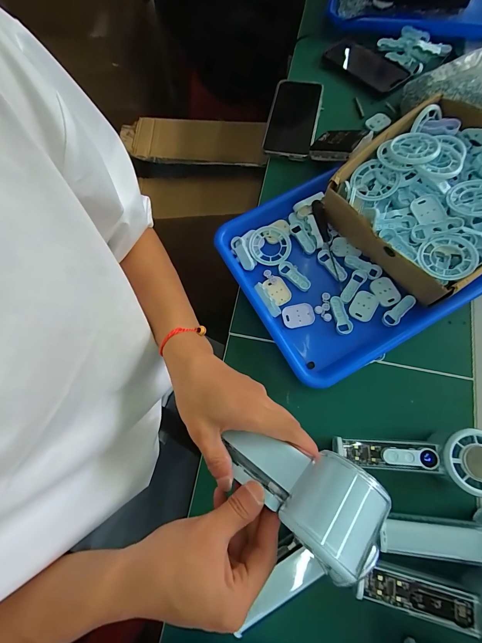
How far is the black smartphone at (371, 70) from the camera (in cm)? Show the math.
Edges: (333, 46), (400, 86)
Actual size parallel to the image plane ~ 14.0 cm
Apparent size = sqrt((400 - 333)**2 + (86 - 46)**2) = 78 px
Focal length ~ 300 px
Distance = focal length * actual size / apparent size = 300 * 14.0 / 78 = 53.8 cm
